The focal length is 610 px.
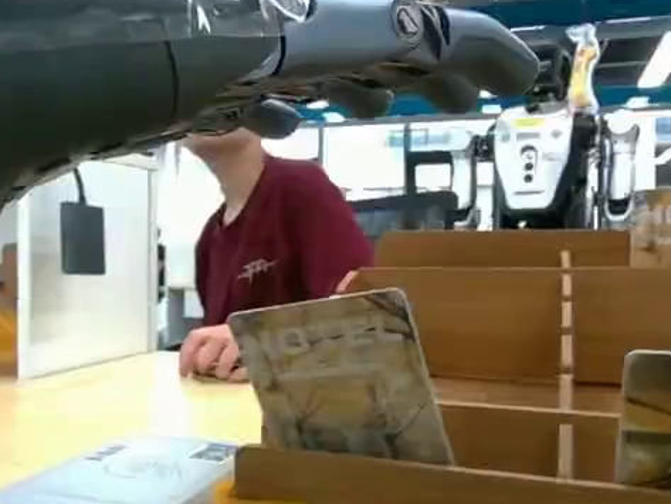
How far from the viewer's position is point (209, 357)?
1.846 feet

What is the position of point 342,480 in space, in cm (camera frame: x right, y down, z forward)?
(0.2, 6.2, 16.4)

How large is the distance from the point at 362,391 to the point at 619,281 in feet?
0.438

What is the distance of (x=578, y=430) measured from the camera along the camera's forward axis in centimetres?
16.6

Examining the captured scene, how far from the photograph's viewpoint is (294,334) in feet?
0.555

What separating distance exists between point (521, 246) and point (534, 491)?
0.158 metres

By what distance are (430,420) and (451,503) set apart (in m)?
0.023

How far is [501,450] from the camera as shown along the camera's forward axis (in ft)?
0.570

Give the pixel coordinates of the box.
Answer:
[109,499]

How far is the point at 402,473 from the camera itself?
6.20 inches

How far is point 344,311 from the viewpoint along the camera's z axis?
162 millimetres

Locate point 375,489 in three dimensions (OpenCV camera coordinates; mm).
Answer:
(11, 63, 161)

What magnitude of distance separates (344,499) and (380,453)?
0.056ft

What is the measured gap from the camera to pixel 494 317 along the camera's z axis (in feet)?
0.848

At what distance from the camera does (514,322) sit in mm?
256
